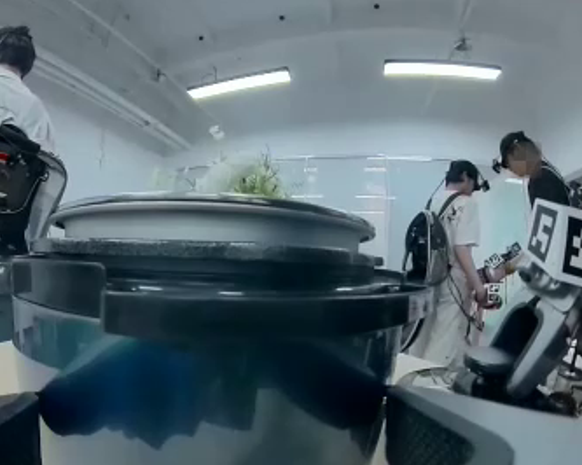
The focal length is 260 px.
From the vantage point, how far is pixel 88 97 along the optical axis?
7.685 ft

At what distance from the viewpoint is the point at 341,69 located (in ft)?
11.92

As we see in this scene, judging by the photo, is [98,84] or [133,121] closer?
[98,84]

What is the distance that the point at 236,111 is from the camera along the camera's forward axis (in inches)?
164.19

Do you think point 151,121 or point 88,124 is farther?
point 151,121

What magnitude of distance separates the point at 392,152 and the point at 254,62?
7.519 feet

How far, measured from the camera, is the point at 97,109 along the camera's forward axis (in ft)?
9.28

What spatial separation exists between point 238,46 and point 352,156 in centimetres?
211.4

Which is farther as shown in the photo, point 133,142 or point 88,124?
point 133,142

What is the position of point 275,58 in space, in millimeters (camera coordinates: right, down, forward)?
(-126, -2425, 3432)

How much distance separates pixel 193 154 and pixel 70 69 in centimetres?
243.9

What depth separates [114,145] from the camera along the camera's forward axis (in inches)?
124.32

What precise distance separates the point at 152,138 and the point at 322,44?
2956mm

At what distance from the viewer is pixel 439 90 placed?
365.6 centimetres

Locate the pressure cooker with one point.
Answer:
(200, 422)

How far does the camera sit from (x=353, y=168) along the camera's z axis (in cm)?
384.6

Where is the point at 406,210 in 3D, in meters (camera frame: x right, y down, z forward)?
(1.606, -0.323, 3.695)

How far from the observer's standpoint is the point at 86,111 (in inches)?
104.58
